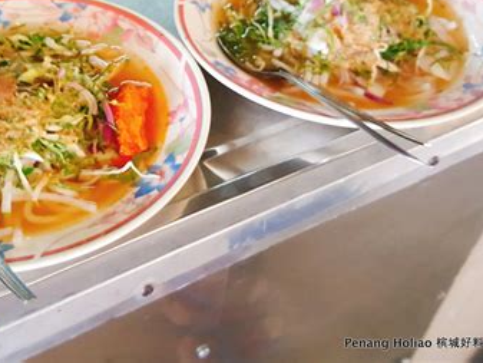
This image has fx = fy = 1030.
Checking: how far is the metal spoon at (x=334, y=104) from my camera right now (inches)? 22.6 in
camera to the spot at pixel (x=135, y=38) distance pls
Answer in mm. 617 mm
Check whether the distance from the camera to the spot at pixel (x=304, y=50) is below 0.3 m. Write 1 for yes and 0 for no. 0
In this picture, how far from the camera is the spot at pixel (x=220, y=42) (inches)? 24.7 in
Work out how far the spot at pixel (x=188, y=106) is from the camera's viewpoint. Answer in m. 0.571 m
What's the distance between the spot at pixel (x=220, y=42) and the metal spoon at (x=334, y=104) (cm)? 9.0 cm
